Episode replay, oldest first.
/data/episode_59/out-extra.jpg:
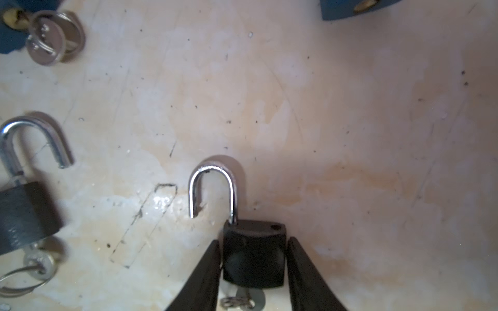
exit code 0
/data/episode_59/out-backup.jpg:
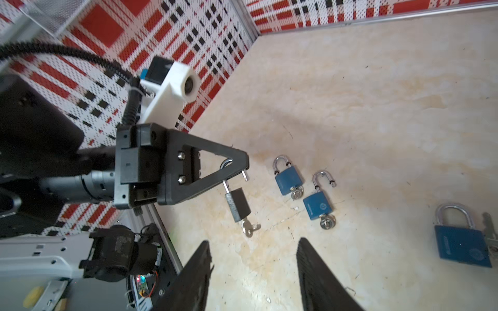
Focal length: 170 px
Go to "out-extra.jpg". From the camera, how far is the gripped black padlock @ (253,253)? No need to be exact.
0.08 metres
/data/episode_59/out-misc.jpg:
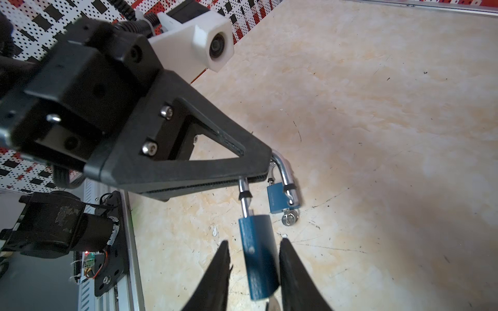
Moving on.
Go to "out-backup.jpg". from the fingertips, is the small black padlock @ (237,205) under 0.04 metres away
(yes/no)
No
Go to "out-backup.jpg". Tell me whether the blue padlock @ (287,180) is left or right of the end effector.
Right
